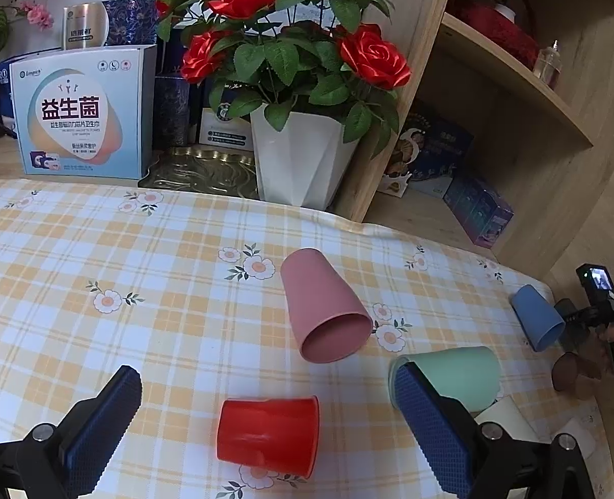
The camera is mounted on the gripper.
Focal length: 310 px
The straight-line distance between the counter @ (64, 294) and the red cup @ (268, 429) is 25.1 centimetres.
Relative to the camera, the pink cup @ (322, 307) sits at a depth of 26.4 centimetres.
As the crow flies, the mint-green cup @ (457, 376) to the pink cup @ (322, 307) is 14.8 centimetres.
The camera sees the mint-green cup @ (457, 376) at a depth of 25.4 centimetres.
